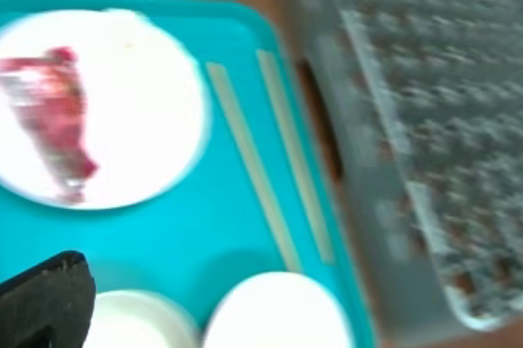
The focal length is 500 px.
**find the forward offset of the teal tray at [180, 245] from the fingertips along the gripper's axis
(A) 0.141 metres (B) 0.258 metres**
(B) 0.258 metres

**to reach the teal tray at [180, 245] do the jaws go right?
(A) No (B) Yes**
(A) No

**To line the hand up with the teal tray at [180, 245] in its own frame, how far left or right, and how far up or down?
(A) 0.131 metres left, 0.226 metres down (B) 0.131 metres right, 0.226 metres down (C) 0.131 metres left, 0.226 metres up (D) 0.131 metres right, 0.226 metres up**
(A) 0.131 metres left, 0.226 metres down

